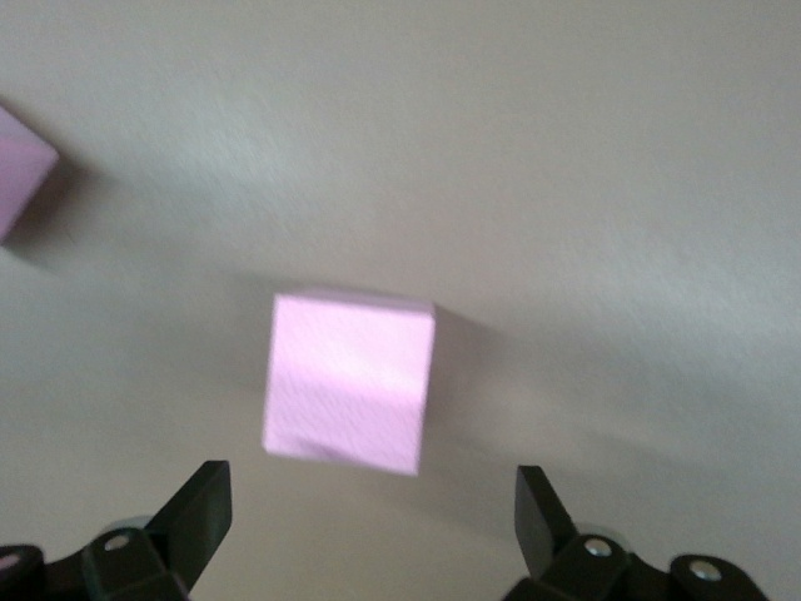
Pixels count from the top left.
**Question:** Does the purple block located at (29, 157) sit on the left-hand side of the gripper in this picture? (yes/no)
**Answer:** yes

**Question:** Does the pink block located at (348, 353) sit on the left-hand side of the gripper in this picture? (yes/no)
**Answer:** yes

**Question:** how far do the fingers have to go forward to get to the pink block located at (348, 353)
**Answer:** about 2 cm

**Question:** tcp to the purple block located at (29, 157) along the approach axis, how far
**Answer:** about 7 cm

